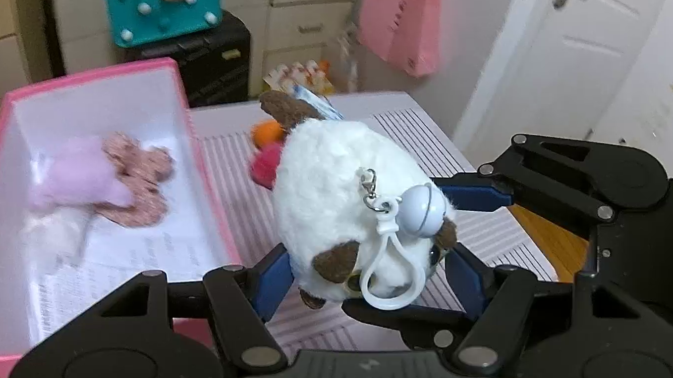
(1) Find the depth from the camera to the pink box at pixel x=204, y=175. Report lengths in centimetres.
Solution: The pink box at pixel x=204, y=175 lies at roughly 25.2 cm from the camera.
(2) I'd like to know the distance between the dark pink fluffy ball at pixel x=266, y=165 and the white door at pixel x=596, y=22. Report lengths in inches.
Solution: The vector from the dark pink fluffy ball at pixel x=266, y=165 to the white door at pixel x=596, y=22 has a length of 45.0 in.
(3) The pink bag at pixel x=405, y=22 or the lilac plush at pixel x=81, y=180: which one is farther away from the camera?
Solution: In this photo, of the pink bag at pixel x=405, y=22 and the lilac plush at pixel x=81, y=180, the more distant one is the pink bag.
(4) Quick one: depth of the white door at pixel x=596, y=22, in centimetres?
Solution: The white door at pixel x=596, y=22 lies at roughly 97.6 cm from the camera.
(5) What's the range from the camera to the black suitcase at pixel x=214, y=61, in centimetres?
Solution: The black suitcase at pixel x=214, y=61 appears at a camera distance of 90.7 cm.
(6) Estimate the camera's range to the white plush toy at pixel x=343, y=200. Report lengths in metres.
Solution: Looking through the camera, the white plush toy at pixel x=343, y=200 is about 0.141 m away.
